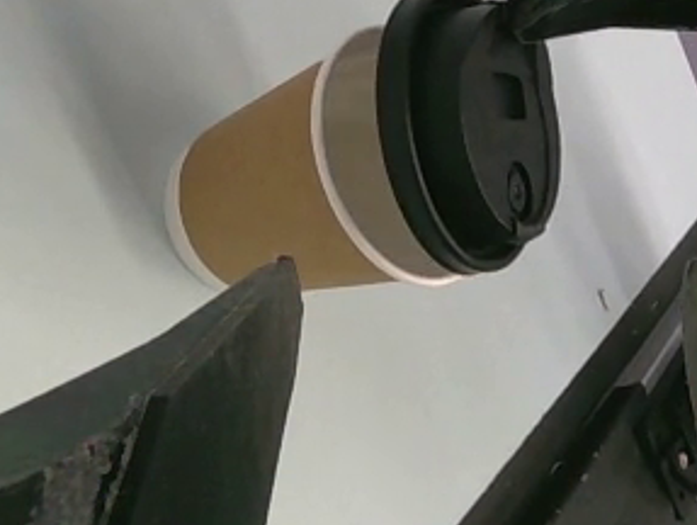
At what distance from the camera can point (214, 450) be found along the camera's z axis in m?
0.11

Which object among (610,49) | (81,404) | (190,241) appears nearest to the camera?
(81,404)

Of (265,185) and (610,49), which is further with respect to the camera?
(610,49)

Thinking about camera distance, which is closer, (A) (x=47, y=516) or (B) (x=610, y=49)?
(A) (x=47, y=516)

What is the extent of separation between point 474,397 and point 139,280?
0.19m

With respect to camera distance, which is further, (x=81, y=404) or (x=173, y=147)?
(x=173, y=147)

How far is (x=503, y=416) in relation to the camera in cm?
47.2

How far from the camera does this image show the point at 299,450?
37.2 centimetres

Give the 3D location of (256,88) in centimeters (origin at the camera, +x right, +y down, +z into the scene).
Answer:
(-3.7, -7.1, 39.3)

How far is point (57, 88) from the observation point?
1.074 ft

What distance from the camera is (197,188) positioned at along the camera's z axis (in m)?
0.34

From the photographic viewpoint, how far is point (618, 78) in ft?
2.16

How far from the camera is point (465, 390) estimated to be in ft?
1.49

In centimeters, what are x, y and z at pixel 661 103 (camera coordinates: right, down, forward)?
(24.5, -12.4, 71.3)

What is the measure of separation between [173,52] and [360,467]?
179mm

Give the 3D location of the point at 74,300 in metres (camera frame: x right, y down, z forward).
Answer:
(-0.085, 0.011, 0.318)

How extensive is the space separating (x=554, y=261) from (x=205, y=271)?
0.25m

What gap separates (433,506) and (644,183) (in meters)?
0.33

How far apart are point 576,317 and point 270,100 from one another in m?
0.29

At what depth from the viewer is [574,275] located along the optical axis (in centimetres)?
55.2

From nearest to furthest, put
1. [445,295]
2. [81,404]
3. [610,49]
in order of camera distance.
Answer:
[81,404]
[445,295]
[610,49]

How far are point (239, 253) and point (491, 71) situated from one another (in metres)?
0.11

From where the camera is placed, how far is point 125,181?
34.0cm
